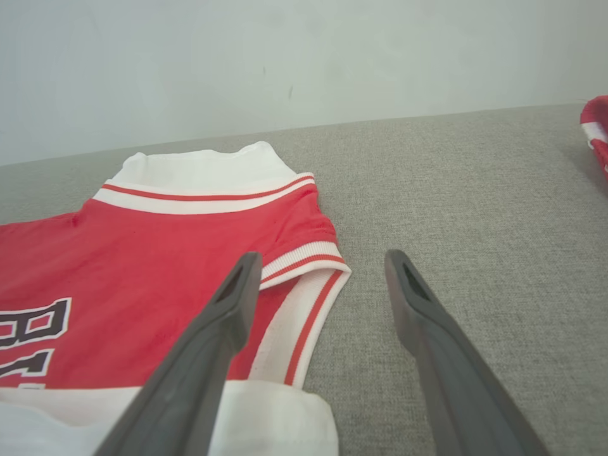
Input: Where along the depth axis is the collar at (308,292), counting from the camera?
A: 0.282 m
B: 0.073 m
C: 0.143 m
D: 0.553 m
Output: C
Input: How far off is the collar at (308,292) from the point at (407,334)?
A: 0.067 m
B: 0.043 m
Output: A
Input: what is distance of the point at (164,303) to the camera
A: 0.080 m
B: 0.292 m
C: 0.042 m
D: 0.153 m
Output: D
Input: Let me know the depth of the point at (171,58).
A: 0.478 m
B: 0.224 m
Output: A
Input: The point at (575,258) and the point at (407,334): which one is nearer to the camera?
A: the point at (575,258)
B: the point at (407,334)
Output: B
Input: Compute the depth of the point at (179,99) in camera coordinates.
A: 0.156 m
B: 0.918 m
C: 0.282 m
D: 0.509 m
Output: D
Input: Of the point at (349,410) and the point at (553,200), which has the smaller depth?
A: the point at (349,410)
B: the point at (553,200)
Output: A
